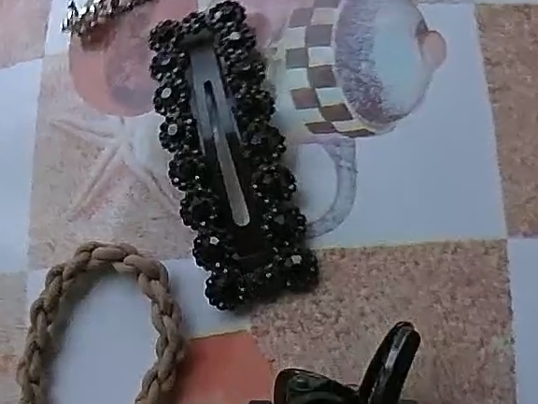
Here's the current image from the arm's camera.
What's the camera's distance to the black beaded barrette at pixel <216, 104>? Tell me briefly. The black beaded barrette at pixel <216, 104> sits 5.5 inches from the camera.
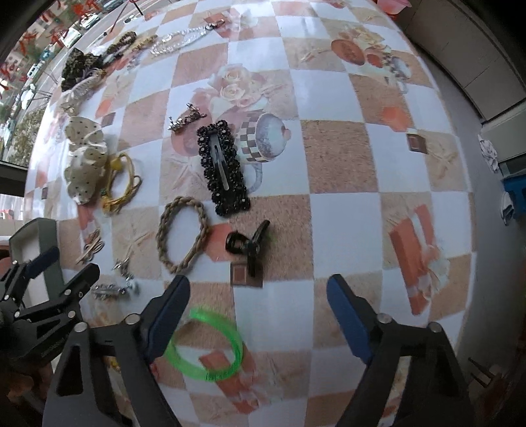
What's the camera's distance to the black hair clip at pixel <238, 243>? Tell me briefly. The black hair clip at pixel <238, 243> sits 6.0 inches from the camera.
